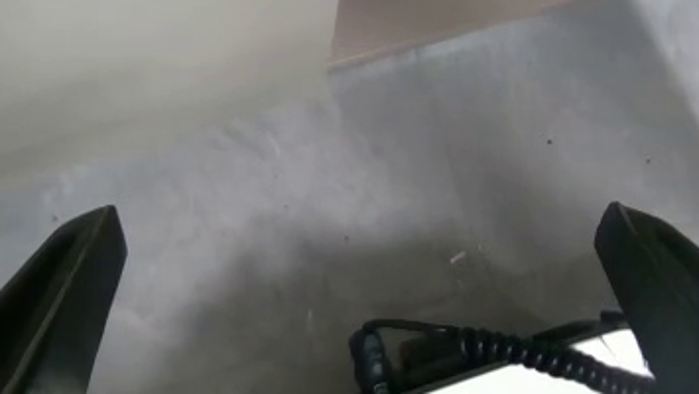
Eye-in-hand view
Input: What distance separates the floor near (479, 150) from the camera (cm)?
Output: about 69.2 centimetres
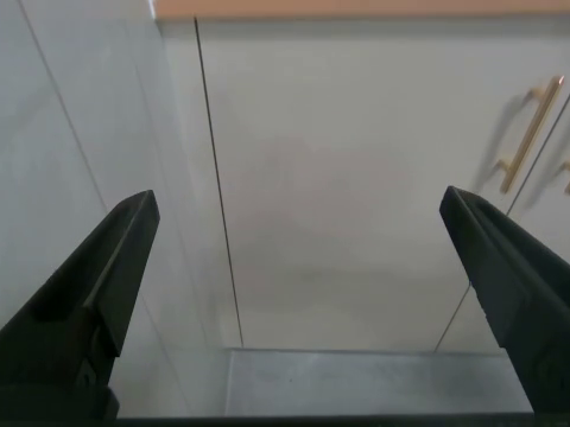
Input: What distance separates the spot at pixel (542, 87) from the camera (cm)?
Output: about 39.4 centimetres
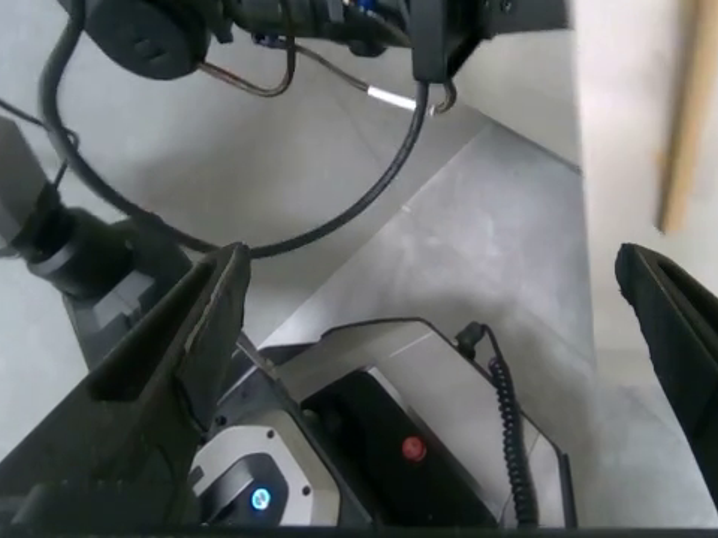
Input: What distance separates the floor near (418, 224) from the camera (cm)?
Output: about 104.1 centimetres
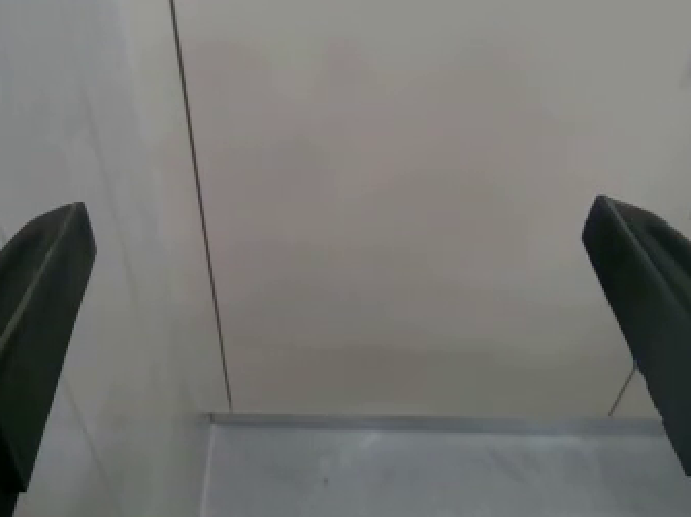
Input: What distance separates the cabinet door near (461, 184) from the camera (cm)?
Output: about 48.9 centimetres
